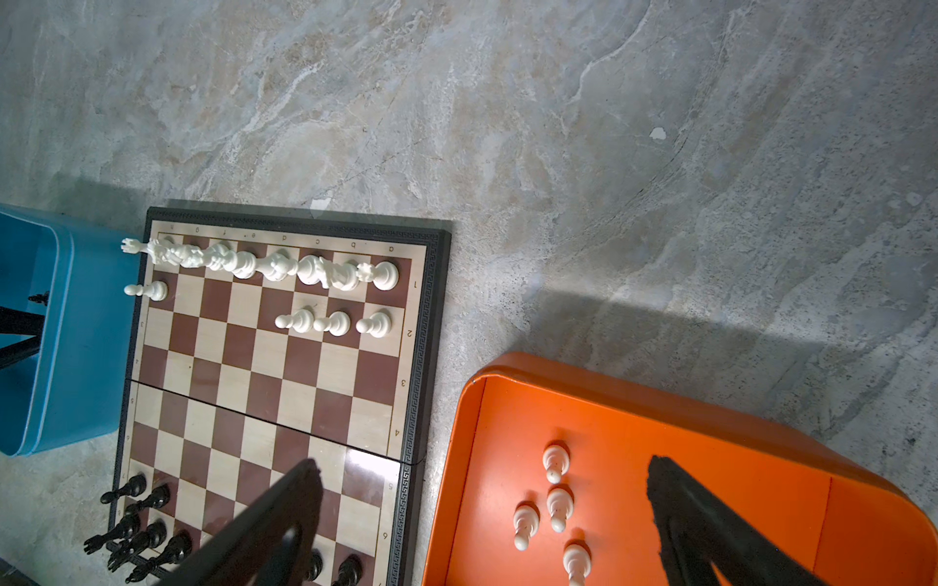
How far must the arm move sideways so the gripper is aligned with the board at (229,379)? Reply in plain English.
20 cm to the left, roughly.
how far till the fingertips are even with the orange tray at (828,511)
Reply in plain English.
4 cm along the approach axis.
pointing at the orange tray: required horizontal and vertical move
Reply in plain English.
17 cm to the right and 8 cm down, roughly.
What's the image-vertical offset of the black pawn at (135,487) from the gripper's line in the wrist camera? Reply in plain English.
About 18 cm down.
Estimate how far the white pawn at (337,324) sits to the left or right of the gripper tips. Reply in plain English.
10 cm to the left or so.
